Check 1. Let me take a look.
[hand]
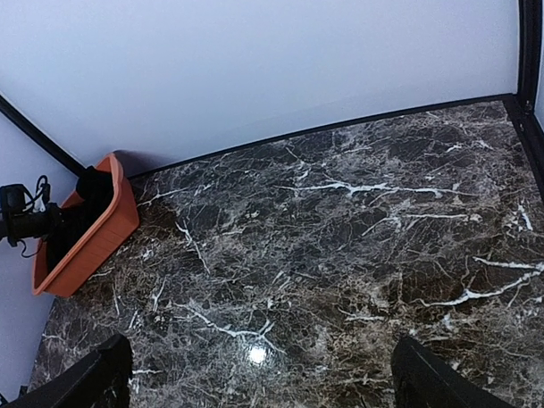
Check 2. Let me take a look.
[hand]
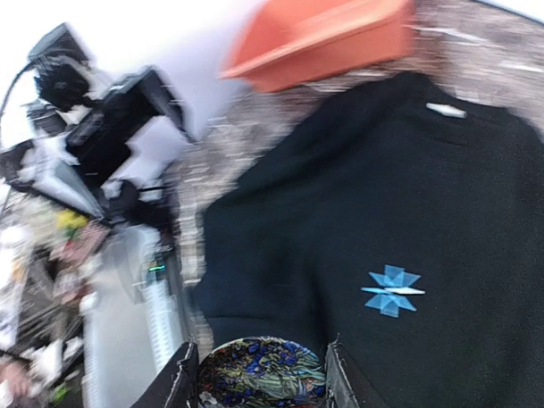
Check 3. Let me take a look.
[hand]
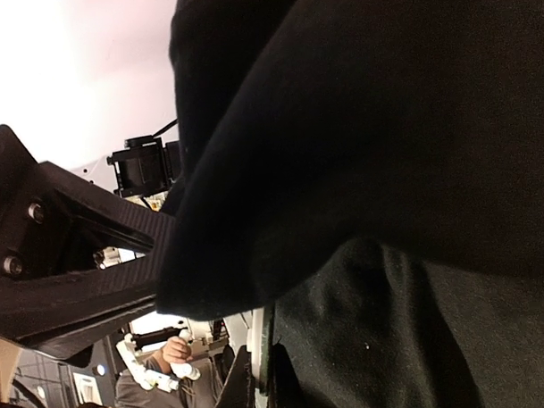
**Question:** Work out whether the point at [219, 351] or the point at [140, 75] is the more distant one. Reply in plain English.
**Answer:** That's the point at [219, 351].

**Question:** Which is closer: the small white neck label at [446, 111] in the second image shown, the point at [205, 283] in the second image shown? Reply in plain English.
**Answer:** That's the small white neck label at [446, 111] in the second image shown.

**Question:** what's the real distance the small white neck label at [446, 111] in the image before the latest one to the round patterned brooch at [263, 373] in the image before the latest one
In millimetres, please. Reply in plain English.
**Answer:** 369 millimetres

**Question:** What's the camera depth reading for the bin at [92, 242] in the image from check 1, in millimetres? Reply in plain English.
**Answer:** Approximately 600 millimetres.

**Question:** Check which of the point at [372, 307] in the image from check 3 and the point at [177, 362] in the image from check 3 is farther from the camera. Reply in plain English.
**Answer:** The point at [177, 362] in the image from check 3 is farther.

